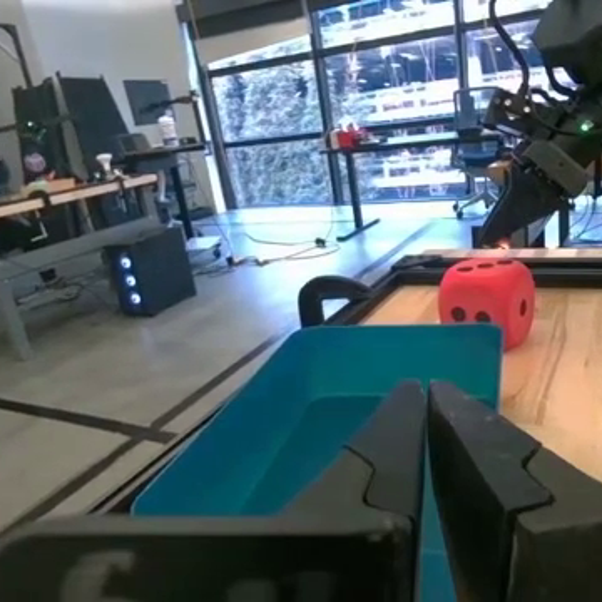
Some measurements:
The along-axis distance from the fingertips to the red die @ column 485, row 286 works out to 41.4 cm.
For alignment with the red die @ column 485, row 286, the direction of travel is right.
